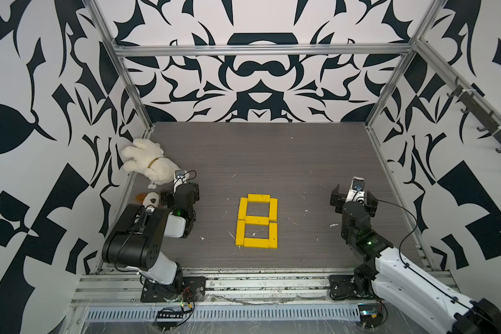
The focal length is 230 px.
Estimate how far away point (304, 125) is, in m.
1.259
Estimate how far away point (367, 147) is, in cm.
118.9
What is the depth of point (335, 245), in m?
0.845
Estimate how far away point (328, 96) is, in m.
1.147
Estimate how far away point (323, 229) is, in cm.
89.4
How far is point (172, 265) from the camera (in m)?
0.646
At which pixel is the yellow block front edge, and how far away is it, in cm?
(250, 243), 84.5 cm
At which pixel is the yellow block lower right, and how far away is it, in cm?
(273, 228), 87.7 cm
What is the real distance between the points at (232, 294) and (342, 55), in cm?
99.9
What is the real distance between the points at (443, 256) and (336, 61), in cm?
83.4
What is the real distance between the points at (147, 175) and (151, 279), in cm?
45.2
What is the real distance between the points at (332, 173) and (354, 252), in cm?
45.4
